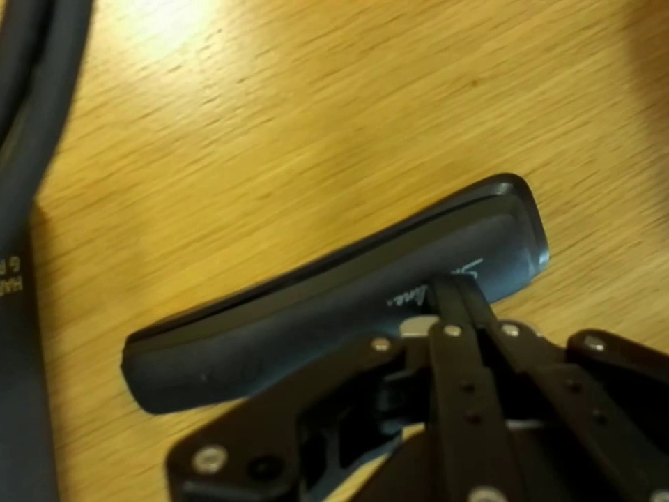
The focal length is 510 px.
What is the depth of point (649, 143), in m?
0.210
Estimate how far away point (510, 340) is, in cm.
12.3
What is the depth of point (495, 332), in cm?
12.7
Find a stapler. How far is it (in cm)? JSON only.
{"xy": [325, 306], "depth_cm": 16.8}
